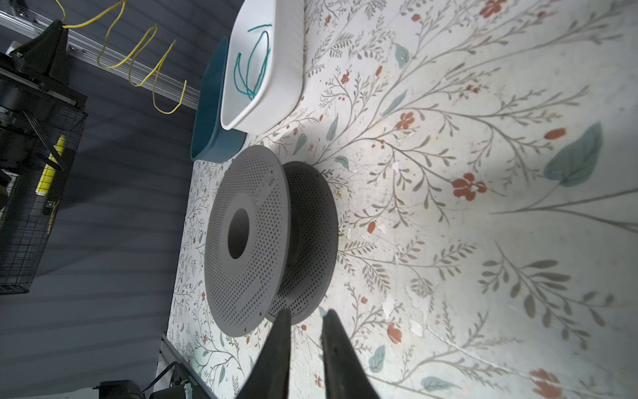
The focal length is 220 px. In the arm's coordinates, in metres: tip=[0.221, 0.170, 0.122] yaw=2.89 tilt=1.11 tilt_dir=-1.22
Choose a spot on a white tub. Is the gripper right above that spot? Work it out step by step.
White tub: at (251, 117)
Where the gripper would land: (418, 305)
Error right in the image ≈ -0.176 m
Error up in the image ≈ 0.230 m
Image right, in the arm's axes = (cos(yaw), sin(yaw)) = (cos(2.89), sin(2.89)) = (-0.969, 0.249)
Image up, in the arm's axes = (-sin(yaw), cos(yaw)) = (-0.249, -0.969)
Move = error right × image right + error up × image up = -0.176 × (-0.969, 0.249) + 0.230 × (-0.249, -0.969) = (0.113, -0.267) m
Target = tip + move = (0.221, 0.170) + (0.113, -0.267) = (0.334, -0.097) m
Distance to move = √(0.113² + (-0.267)²) = 0.290 m
Lined up (within 0.02 m)? 0.290 ≥ 0.02, so no
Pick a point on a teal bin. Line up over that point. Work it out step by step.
Teal bin: at (216, 143)
Where the gripper would land: (418, 305)
Error right in the image ≈ -0.307 m
Error up in the image ≈ 0.250 m
Image right, in the arm's axes = (cos(yaw), sin(yaw)) = (cos(2.89), sin(2.89)) = (-0.969, 0.249)
Image up, in the arm's axes = (-sin(yaw), cos(yaw)) = (-0.249, -0.969)
Move = error right × image right + error up × image up = -0.307 × (-0.969, 0.249) + 0.250 × (-0.249, -0.969) = (0.235, -0.319) m
Target = tip + move = (0.221, 0.170) + (0.235, -0.319) = (0.456, -0.149) m
Distance to move = √(0.235² + (-0.319)²) = 0.396 m
Lined up before the move (within 0.02 m)? 0.396 ≥ 0.02, so no
